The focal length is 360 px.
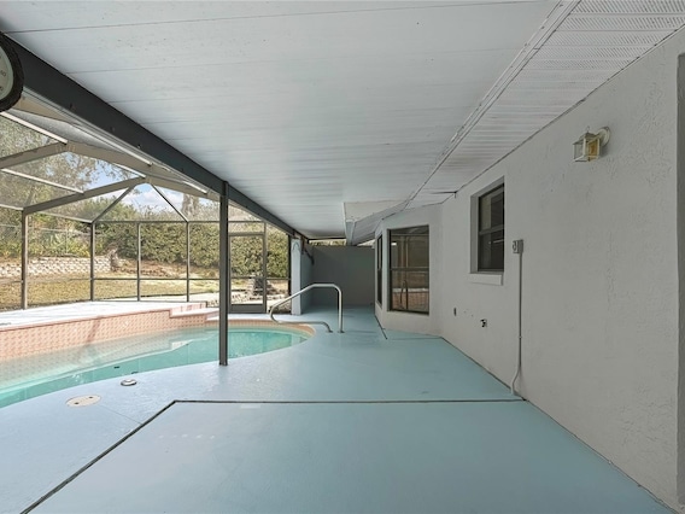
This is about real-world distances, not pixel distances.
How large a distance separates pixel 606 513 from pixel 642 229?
1.35 meters

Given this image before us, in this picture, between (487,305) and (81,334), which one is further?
(81,334)

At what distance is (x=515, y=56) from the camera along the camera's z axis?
69.7 inches

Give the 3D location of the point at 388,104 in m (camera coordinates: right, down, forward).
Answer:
(0.30, -0.98, 2.31)

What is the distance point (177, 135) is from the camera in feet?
9.35

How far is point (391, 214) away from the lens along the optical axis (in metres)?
6.85

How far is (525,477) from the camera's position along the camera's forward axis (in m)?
1.92

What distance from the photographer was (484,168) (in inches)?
151

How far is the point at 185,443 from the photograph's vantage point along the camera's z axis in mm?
2341

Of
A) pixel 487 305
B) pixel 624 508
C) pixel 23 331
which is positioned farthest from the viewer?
pixel 23 331

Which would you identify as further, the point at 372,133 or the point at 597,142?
the point at 372,133

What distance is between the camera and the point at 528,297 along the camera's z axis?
9.77 ft

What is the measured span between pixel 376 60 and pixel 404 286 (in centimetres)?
531

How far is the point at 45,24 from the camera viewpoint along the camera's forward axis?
153 centimetres

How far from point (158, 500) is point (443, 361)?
337 cm

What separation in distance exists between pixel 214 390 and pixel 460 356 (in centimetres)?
297

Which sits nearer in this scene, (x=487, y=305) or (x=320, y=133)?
(x=320, y=133)

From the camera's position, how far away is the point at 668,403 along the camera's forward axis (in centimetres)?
163

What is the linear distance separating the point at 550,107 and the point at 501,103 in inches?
15.5

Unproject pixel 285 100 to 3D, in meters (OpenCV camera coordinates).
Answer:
(-0.36, -0.97, 2.25)

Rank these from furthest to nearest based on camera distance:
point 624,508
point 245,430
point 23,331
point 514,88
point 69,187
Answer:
point 69,187, point 23,331, point 245,430, point 514,88, point 624,508

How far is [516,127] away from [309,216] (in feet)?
16.3

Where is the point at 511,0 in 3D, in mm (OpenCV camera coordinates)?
(664, -1003, 1402)
